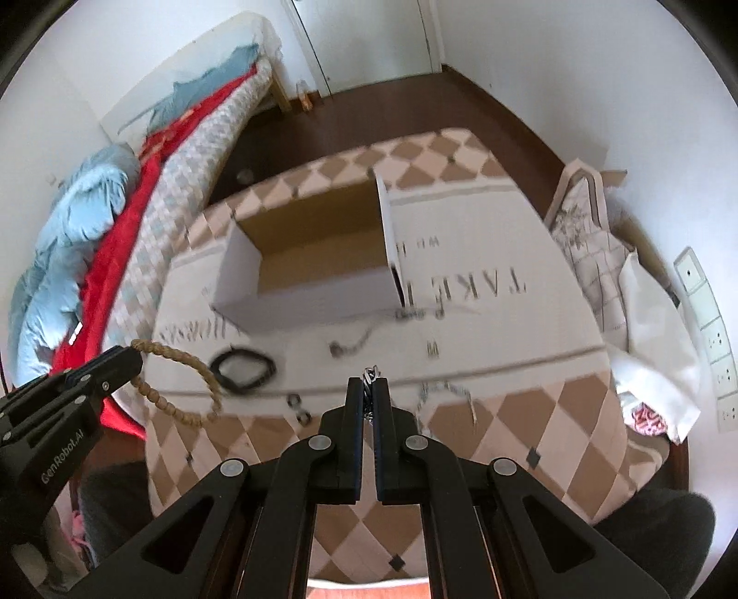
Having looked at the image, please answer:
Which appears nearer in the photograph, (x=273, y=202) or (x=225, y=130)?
(x=273, y=202)

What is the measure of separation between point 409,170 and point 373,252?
156 millimetres

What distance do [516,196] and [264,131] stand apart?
194.8cm

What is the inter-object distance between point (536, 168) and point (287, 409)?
3.974 feet

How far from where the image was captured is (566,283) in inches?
9.69

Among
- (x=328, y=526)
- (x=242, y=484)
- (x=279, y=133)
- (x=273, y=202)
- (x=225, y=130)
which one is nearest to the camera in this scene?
(x=242, y=484)

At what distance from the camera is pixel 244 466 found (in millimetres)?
62

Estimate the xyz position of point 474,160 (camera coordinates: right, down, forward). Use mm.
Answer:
(156, -223, 352)

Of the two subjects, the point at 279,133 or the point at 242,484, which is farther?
the point at 279,133

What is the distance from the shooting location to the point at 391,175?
371mm

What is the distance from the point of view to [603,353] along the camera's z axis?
206mm

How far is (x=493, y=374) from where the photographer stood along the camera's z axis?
230mm

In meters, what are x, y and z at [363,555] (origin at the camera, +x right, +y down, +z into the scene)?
(-0.004, 0.215, 0.183)

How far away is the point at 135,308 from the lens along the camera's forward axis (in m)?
0.407

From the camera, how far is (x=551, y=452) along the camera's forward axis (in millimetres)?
185

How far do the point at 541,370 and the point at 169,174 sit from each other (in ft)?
3.023

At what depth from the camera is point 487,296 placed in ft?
0.861

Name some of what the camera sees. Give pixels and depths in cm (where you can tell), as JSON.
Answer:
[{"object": "silver chain bracelet", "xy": [370, 372]}, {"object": "black bracelet", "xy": [242, 367]}, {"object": "checkered tablecloth", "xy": [531, 415], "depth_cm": 20.5}, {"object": "dark chain", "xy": [369, 396]}, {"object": "open white cardboard box", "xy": [314, 258], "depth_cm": 33.3}]
